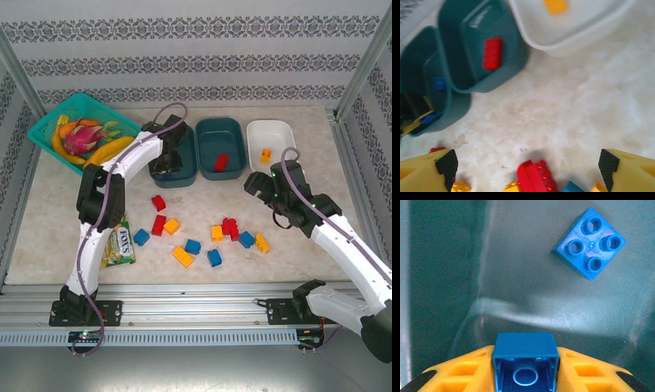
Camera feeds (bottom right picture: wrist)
Move the end effector until it points at the teal tub at <519, 280> — how far in each direction, sideways and vertical? 0.5cm left, 3.1cm up
What is the distance between the camera and the teal tub at <519, 280>? 12.1cm
how far r the fingers from the blue brick at <525, 360> 1.2cm
